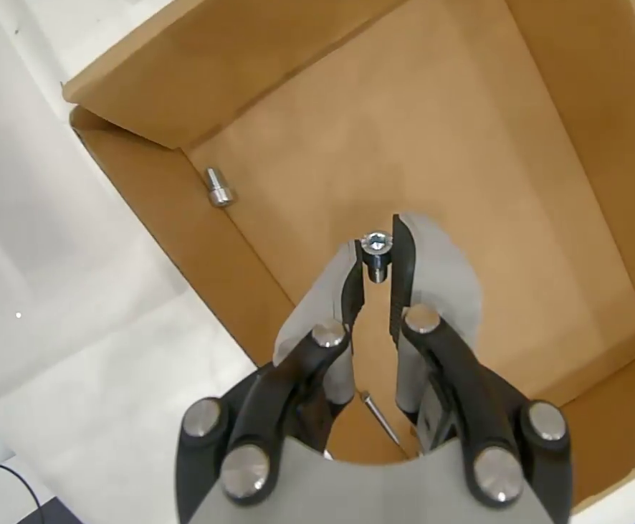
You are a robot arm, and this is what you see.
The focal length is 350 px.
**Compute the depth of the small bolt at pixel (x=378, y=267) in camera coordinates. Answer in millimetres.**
around 120mm

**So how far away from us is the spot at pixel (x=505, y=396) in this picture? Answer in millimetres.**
around 72mm

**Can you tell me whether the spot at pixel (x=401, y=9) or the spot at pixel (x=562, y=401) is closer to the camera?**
the spot at pixel (x=401, y=9)

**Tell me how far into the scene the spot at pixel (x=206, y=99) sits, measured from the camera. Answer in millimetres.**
around 171mm

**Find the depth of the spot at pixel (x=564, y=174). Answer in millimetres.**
around 182mm

